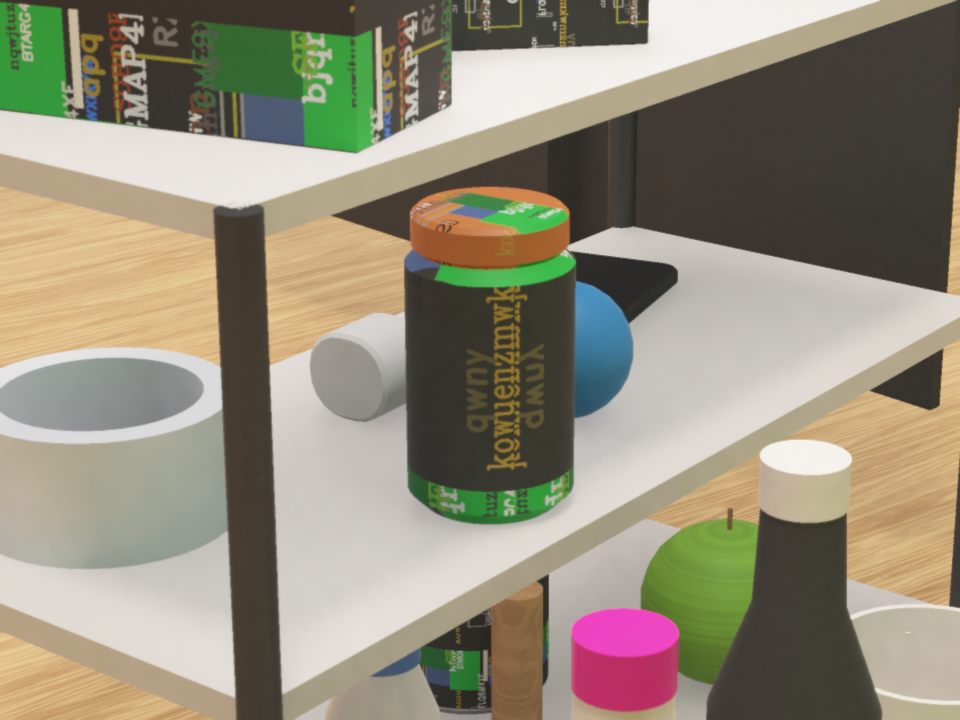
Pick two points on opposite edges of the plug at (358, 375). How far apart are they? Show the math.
Real span ~ 4.1 cm
Edges: (358, 320), (358, 420)
Span in the image = 420 - 320 = 100 px
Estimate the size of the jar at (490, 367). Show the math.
Real span ~ 12.4 cm
Edges: (490, 187), (490, 524)
Span in the image = 524 - 187 = 337 px
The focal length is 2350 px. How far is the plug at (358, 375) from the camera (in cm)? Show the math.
Depth = focal length * real span / span in the image = 2350 * 4.1 / 100 = 96.3 cm
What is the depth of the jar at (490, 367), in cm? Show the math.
Depth = focal length * real span / span in the image = 2350 * 12.4 / 337 = 86.5 cm
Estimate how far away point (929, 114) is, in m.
1.169
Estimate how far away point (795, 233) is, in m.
1.253
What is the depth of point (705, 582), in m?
1.053
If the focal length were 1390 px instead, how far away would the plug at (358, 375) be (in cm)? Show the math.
Depth = focal length * real span / span in the image = 1390 * 4.1 / 100 = 57.0 cm
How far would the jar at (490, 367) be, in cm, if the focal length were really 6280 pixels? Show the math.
Depth = focal length * real span / span in the image = 6280 * 12.4 / 337 = 231.1 cm
